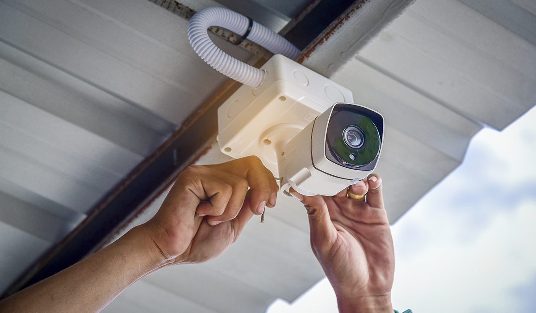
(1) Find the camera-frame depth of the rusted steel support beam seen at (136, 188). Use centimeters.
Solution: 76.5 cm
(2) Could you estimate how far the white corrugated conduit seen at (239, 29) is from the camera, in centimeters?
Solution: 62.3 cm
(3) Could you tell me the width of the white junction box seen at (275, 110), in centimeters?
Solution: 8.6 cm
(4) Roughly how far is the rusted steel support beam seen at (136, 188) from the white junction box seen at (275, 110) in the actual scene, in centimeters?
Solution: 29.1 cm
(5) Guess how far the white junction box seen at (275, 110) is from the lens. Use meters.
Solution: 0.575 m
